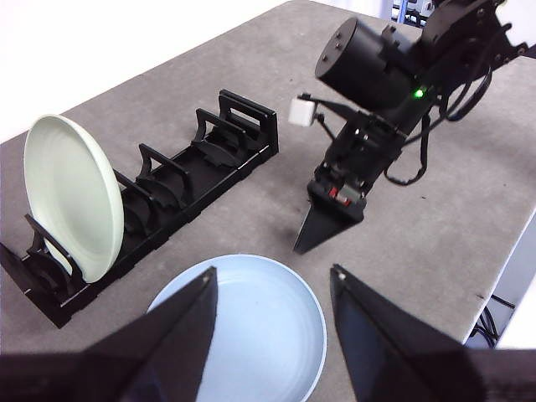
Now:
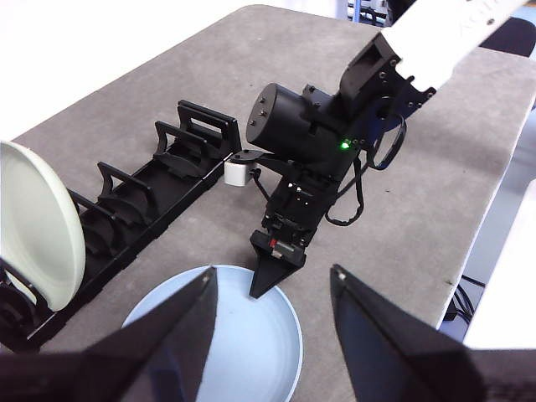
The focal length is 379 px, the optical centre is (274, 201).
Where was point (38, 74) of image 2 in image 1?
[87, 53]
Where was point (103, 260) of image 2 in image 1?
[137, 238]
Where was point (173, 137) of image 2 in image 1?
[212, 125]
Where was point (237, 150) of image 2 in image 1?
[273, 143]
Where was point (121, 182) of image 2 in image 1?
[159, 164]
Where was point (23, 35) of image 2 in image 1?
[76, 14]
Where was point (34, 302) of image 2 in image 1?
[69, 272]
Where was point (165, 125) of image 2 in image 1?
[205, 112]
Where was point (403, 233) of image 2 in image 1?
[436, 241]
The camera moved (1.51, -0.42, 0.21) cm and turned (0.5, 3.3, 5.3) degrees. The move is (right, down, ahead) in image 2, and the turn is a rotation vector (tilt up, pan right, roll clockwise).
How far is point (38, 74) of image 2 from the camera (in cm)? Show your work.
In image 1: (87, 53)
Lens distortion: small
Without the rotation = (87, 53) rotated by (-0.5, -3.3, -5.3) degrees = (46, 72)
Parallax in x = 46 − 38 = 8 px, too small to triangulate
Depth by eye ≈ 71.2 cm
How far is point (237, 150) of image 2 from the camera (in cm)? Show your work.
In image 1: (273, 143)
Lens distortion: small
Without the rotation = (273, 143) rotated by (-0.5, -3.3, -5.3) degrees = (246, 148)
Parallax in x = 246 − 237 = 9 px, too small to triangulate
Depth by eye ≈ 61.4 cm
